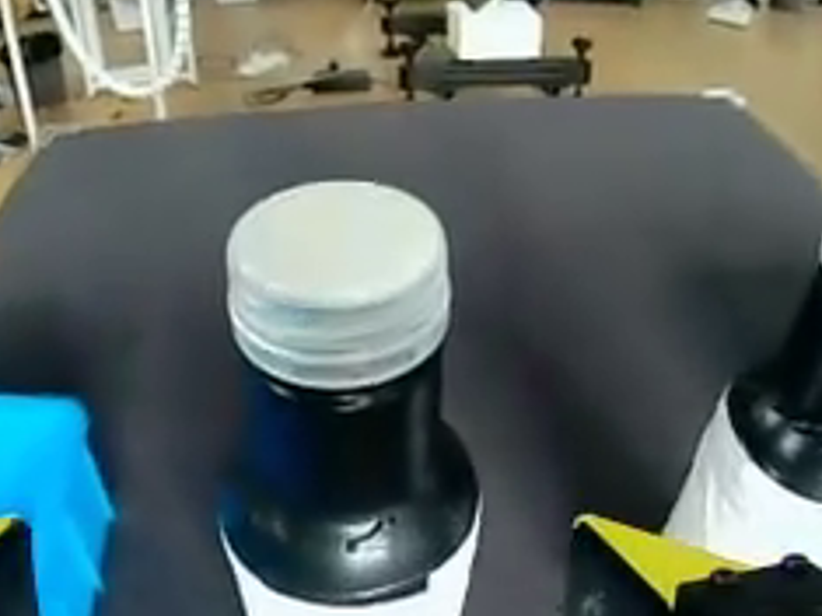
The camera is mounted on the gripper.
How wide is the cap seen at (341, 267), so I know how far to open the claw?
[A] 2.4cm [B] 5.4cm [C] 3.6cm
C
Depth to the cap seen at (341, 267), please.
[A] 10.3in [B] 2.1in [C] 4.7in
C
